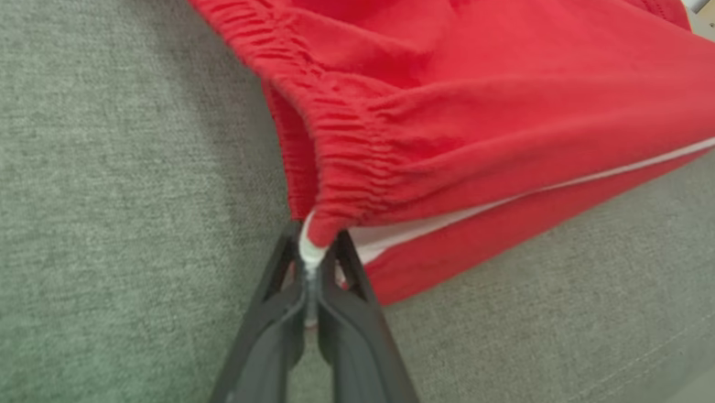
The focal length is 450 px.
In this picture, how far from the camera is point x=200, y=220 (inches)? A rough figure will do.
around 4 in
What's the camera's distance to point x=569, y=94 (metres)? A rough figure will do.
around 0.18 m
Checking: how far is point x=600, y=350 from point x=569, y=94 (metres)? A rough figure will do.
around 0.09 m
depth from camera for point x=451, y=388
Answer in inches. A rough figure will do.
around 5 in
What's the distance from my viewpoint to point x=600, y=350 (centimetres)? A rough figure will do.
around 16 cm
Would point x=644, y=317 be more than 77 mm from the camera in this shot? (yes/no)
yes
